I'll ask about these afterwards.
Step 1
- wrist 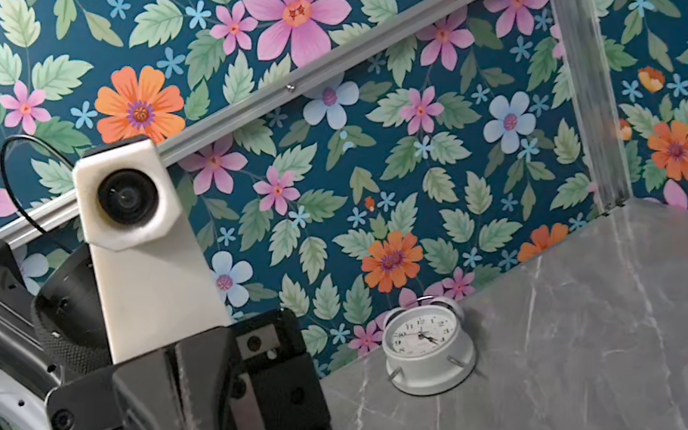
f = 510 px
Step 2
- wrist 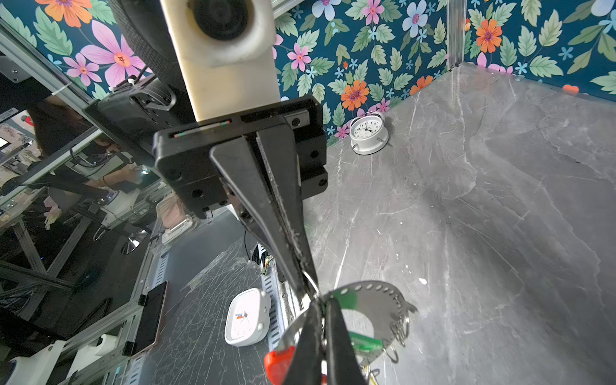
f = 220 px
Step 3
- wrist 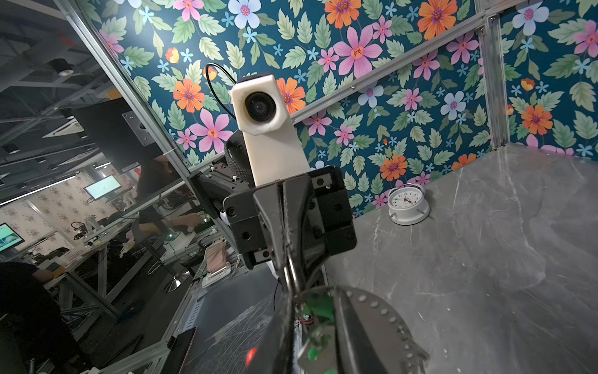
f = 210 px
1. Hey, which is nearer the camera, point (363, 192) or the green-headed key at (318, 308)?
The green-headed key at (318, 308).
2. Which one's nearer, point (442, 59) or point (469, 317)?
Point (469, 317).
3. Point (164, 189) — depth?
About 0.782 meters.
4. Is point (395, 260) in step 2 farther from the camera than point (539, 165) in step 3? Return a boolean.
False
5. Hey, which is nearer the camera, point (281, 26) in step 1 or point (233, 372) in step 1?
Point (233, 372) in step 1.
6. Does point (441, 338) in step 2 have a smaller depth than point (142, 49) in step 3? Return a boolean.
True
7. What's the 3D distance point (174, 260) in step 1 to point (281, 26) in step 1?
About 0.572 meters.
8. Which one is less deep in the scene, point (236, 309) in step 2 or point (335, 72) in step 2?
Point (236, 309) in step 2.
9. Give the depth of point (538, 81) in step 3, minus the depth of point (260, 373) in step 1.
0.380 meters.
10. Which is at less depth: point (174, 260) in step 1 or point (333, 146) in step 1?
Point (174, 260) in step 1.
